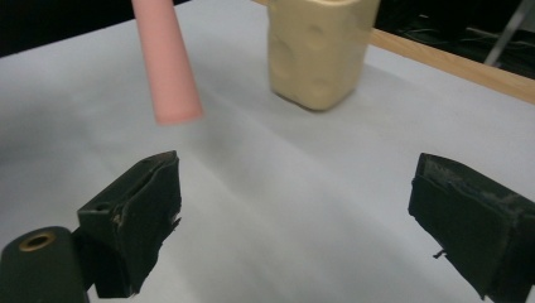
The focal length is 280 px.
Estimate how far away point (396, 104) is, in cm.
29.8
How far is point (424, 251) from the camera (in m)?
0.187
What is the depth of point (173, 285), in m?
0.177
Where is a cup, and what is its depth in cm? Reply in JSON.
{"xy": [318, 51], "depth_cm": 23.5}
